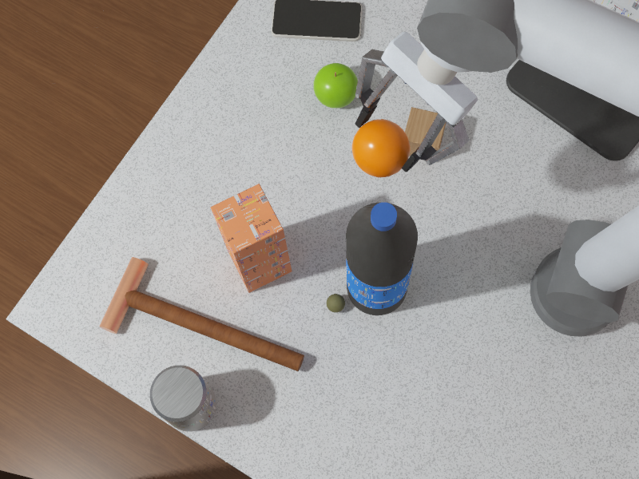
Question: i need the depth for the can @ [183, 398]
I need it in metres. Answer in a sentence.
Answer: It's roughly 1.27 metres from the lens.

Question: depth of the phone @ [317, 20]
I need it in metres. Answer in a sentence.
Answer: Its depth is about 1.55 metres.

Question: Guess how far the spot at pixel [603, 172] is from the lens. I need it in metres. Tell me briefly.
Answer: Roughly 1.47 metres.

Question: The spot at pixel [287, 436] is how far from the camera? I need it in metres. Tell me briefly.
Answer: 1.36 metres from the camera.

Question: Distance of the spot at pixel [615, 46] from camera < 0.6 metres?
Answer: No

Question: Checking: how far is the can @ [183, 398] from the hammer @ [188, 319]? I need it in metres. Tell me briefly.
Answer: 0.15 metres

